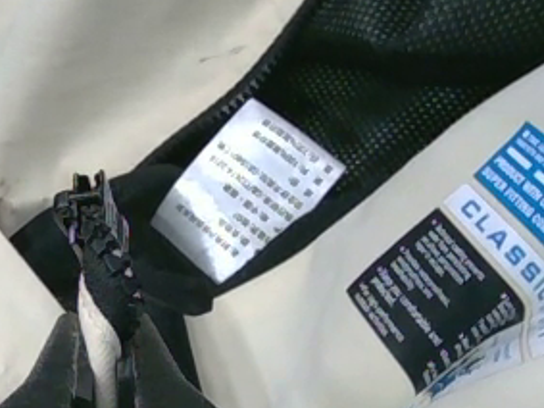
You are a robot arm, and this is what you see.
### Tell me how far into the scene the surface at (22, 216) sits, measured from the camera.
The estimated depth of the surface at (22, 216) from the camera is 11.9 in.

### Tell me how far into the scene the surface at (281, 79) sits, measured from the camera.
The estimated depth of the surface at (281, 79) from the camera is 11.0 in.

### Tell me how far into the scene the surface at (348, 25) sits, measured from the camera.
The estimated depth of the surface at (348, 25) from the camera is 10.5 in.

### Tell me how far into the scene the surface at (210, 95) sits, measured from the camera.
The estimated depth of the surface at (210, 95) from the camera is 11.4 in.

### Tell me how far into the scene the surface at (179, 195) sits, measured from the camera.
The estimated depth of the surface at (179, 195) from the camera is 10.9 in.

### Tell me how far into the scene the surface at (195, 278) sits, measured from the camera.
The estimated depth of the surface at (195, 278) from the camera is 10.6 in.

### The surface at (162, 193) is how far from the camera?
The distance from the camera to the surface at (162, 193) is 11.0 in.

